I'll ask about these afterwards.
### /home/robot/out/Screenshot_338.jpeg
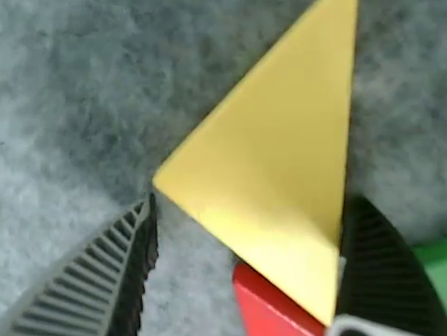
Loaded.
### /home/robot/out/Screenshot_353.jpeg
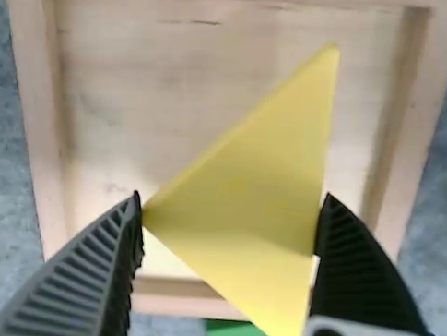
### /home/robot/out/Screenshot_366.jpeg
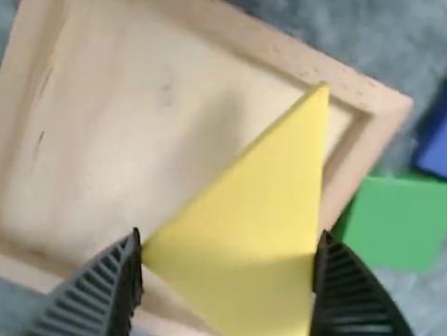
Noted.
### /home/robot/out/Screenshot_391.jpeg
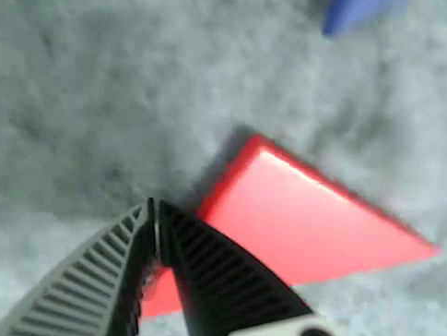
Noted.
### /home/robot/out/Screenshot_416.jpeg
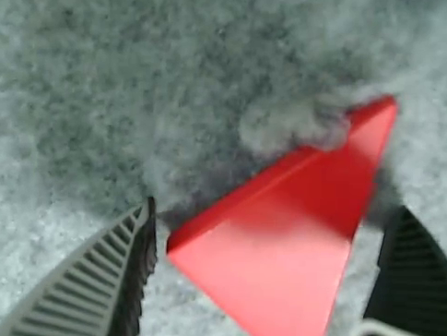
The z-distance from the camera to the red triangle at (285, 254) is 0.13 m.
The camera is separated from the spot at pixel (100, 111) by 0.11 m.
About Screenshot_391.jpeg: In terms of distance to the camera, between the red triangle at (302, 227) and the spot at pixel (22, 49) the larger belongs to the red triangle at (302, 227).
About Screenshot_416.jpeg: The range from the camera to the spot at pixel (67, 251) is 0.13 m.
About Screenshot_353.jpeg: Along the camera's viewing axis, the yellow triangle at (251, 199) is 0.11 m out.
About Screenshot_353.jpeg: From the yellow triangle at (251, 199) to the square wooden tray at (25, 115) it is 0.08 m.
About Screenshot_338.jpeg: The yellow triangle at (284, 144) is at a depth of 0.11 m.
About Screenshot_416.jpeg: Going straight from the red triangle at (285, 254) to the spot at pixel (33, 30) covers 0.09 m.
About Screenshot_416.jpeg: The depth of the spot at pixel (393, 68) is 0.11 m.
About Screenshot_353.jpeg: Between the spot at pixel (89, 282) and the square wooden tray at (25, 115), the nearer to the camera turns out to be the spot at pixel (89, 282).
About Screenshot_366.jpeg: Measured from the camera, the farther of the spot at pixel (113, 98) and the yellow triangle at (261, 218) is the spot at pixel (113, 98).
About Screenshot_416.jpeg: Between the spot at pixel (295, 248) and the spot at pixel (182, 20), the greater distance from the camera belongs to the spot at pixel (295, 248).
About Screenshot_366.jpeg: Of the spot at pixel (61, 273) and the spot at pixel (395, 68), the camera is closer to the spot at pixel (395, 68).
